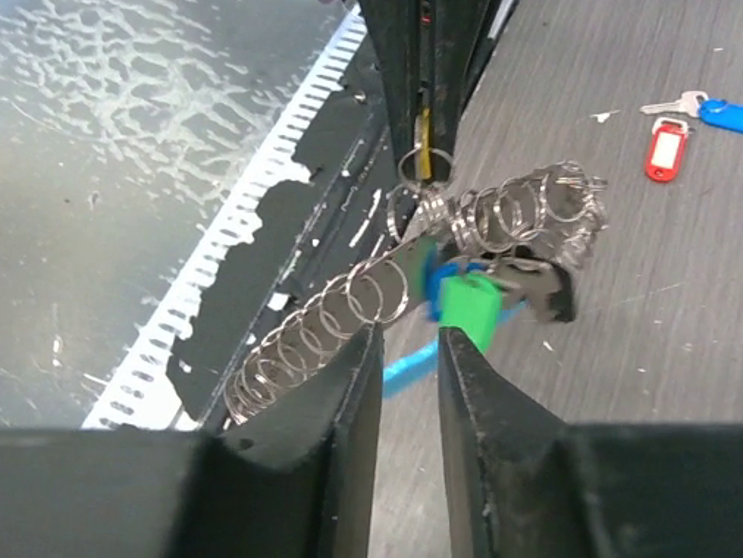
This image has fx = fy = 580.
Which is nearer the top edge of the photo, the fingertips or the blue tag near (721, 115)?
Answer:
The blue tag near (721, 115)
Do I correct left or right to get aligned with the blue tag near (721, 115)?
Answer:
Right
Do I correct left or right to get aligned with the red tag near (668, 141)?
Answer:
Right
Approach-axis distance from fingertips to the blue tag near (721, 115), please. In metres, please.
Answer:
About 0.281 metres
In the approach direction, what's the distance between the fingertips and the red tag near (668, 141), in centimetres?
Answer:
About 25.7 centimetres
